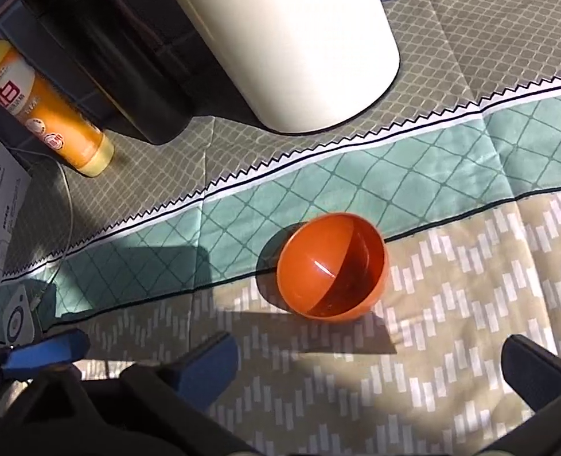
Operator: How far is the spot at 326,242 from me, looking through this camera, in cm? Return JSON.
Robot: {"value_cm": 26.3}
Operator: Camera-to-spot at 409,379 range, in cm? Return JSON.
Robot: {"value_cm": 21.4}
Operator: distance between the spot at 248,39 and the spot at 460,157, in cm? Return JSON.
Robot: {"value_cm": 17.3}
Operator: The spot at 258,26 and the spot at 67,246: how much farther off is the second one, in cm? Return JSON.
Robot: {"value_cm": 16.8}
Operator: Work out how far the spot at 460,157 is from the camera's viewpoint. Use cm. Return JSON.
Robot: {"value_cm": 26.6}
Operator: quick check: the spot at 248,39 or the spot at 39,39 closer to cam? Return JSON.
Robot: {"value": "spot at 248,39"}
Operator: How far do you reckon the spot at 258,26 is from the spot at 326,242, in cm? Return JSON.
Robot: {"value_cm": 15.7}
